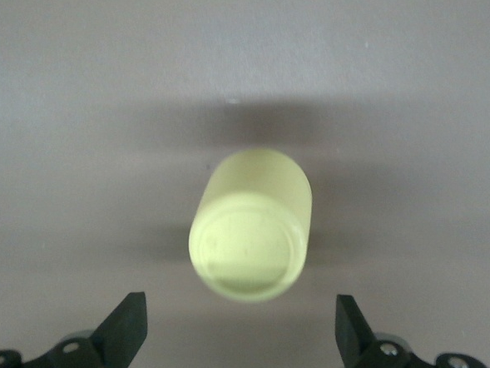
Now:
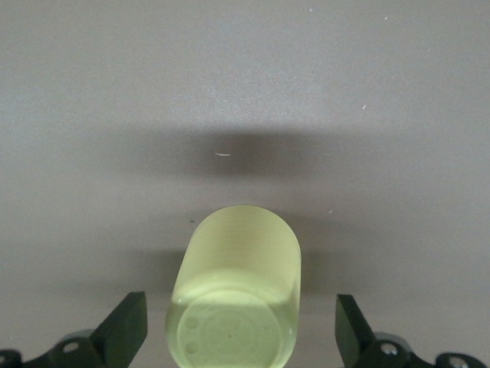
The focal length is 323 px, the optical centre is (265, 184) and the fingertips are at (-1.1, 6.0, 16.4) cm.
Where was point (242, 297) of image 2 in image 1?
[255, 217]
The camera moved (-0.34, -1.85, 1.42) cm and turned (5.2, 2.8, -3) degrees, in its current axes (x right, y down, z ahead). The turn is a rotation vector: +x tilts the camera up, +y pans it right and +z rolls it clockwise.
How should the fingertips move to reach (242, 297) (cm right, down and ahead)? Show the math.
In image 1: (255, 217)
Lens distortion: small
Corrected for the turn = (255, 217) rotated by (-5.2, -2.8, 3) degrees = (236, 246)
Parallax in y = 246 - 297 = -51 px
Pixels from centre = 246 - 184 = 62 px
Depth = (focal length * move down - pixels from centre * move ahead) / parallax = (323 * (-1.85) - 62 * 1.42) / (-51) = (-597.55 - 88.04) / (-51) = -685.59 / (-51) = 13.4 cm
Right of the camera = (x - centre x) * depth / focal length = (242 - 265) * 13.4 / 323 = -1.0 cm
Down from the camera = (y - centre y) * depth / focal length = (297 - 184) * 13.4 / 323 = 4.7 cm
Offset = (right, down, depth) - fingertips = (-1.0, 4.7, 13.4) - (-1.1, 6.0, 16.4) = (0.1, -1.3, -3.0) cm
Between the fingers? maybe
